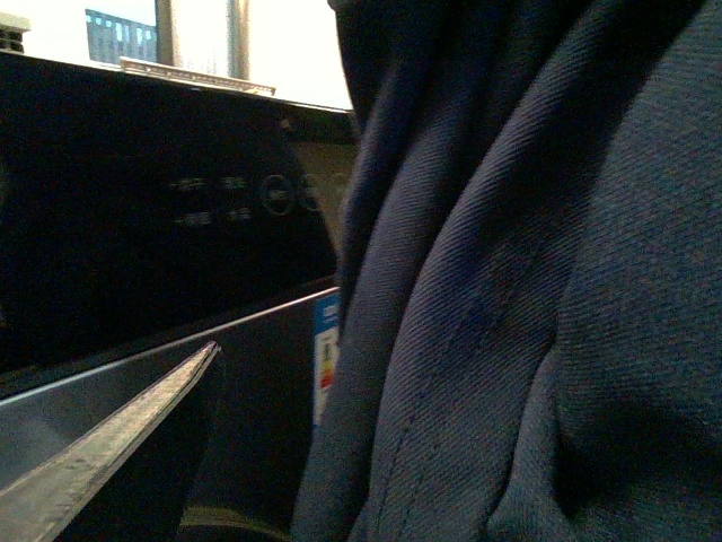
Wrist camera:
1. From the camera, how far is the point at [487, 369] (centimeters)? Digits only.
7.7
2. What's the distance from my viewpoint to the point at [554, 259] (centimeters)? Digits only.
7.3
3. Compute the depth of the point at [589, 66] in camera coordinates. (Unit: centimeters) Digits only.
6.7
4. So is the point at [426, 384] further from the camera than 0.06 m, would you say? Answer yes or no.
Yes.
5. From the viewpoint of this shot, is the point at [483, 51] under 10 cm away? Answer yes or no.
Yes.
